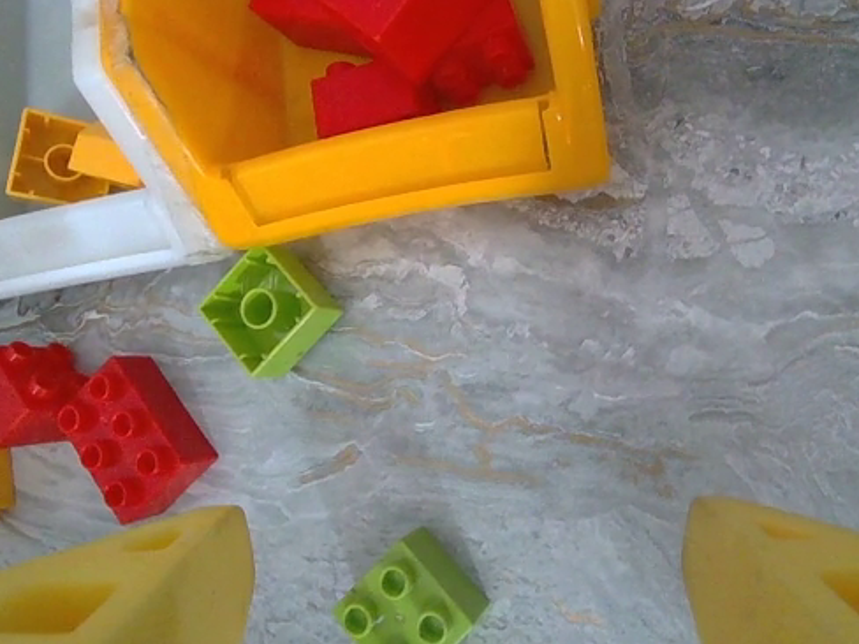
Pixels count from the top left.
> Which way should the orange-yellow container at (176, 11) slide to get farther from the centre of the photo, left or right?
(A) left
(B) right
A
> Moving the orange-yellow container at (176, 11) away from the photo's centre by pulling: which side is the puller on, right or left?
(A) left
(B) right
A
> Suppose a robot drags the white container at (18, 248) a little to the right. Relative to the image, is that toward the centre or away from the centre?
(A) away from the centre
(B) toward the centre
B
